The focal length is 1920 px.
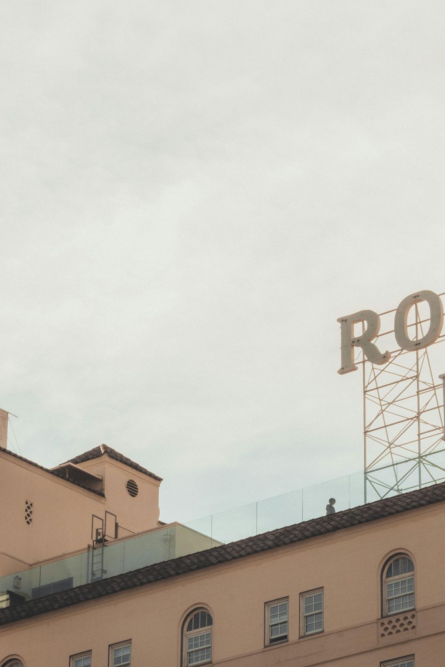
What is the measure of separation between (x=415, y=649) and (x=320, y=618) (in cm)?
432

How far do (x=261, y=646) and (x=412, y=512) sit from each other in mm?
7611

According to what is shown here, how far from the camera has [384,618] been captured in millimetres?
68519

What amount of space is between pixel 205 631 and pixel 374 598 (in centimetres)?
742

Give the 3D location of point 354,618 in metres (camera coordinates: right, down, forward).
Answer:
(4.77, 10.25, 69.22)

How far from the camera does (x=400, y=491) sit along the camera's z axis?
72737 mm

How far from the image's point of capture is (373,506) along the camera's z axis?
71.3 m

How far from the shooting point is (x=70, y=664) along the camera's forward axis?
249 ft

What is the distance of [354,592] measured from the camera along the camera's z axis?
69705 mm

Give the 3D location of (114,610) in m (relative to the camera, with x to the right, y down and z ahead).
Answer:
(-4.26, 10.87, 75.73)

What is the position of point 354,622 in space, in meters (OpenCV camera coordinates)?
(4.73, 10.40, 69.16)

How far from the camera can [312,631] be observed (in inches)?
2759

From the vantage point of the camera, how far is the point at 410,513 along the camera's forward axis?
2731 inches

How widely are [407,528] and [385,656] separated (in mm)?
4710

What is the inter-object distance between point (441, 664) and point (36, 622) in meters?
18.8

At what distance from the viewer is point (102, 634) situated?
75632mm

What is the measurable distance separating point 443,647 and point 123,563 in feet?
55.9

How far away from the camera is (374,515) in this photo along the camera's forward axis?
2771 inches
